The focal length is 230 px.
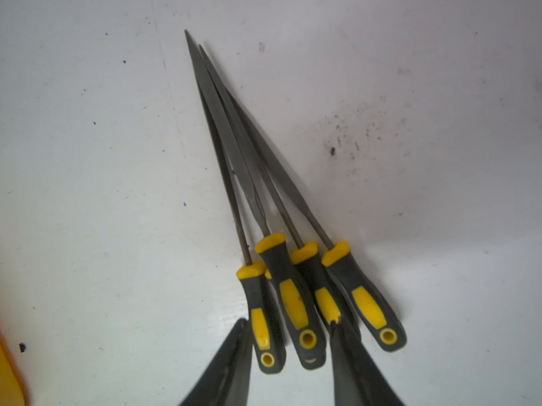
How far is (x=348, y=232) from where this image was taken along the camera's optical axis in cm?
12.4

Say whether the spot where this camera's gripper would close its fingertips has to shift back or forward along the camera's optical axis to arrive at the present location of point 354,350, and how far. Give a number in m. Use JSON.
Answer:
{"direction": "back", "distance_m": 0.022}

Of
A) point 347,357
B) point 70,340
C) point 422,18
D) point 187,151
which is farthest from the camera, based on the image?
point 70,340

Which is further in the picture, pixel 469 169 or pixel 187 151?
pixel 187 151

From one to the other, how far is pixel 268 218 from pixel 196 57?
0.302 feet

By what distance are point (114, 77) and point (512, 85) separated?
0.209m

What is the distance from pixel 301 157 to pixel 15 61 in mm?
191

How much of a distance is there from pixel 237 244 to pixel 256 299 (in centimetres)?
3.2

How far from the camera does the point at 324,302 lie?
0.119 metres

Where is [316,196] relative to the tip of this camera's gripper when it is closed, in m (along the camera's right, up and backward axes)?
(0.018, 0.054, -0.030)

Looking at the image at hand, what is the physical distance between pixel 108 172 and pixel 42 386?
185 millimetres

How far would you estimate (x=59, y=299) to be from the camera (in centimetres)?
18.2

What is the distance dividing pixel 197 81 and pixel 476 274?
0.179 metres

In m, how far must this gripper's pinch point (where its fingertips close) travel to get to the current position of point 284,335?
0.051

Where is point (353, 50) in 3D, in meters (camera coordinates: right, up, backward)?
(0.041, 0.070, -0.110)

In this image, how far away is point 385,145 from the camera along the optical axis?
0.113 metres

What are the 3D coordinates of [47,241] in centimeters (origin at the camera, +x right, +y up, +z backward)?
(-15.8, -2.6, -17.5)

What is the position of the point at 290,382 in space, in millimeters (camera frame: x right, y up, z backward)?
(13, -109, -148)

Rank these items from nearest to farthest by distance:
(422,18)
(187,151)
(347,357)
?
(347,357) < (422,18) < (187,151)

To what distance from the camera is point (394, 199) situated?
0.116m

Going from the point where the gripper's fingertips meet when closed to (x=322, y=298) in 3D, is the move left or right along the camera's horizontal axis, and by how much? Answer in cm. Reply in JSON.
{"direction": "right", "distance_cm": 2.0}

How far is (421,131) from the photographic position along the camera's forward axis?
0.109 m

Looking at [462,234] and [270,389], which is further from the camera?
[270,389]

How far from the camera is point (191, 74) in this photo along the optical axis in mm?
131

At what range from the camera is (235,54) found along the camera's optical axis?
0.405ft

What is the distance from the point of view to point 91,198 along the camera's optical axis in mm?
160

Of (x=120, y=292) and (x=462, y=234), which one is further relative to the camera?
(x=120, y=292)
